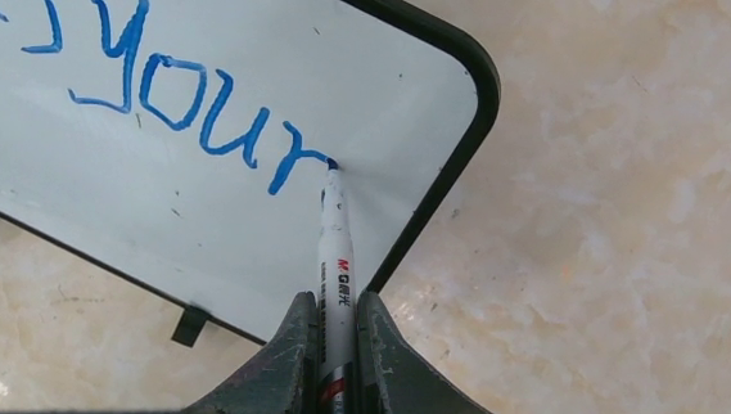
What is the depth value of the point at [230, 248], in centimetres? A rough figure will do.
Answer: 24cm
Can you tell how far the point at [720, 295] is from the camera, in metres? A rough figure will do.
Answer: 0.33m
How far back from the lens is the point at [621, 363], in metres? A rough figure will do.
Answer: 0.33m
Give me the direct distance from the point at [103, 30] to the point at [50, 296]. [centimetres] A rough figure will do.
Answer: 21cm
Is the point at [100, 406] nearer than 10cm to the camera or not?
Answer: no
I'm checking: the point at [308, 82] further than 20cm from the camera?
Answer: no
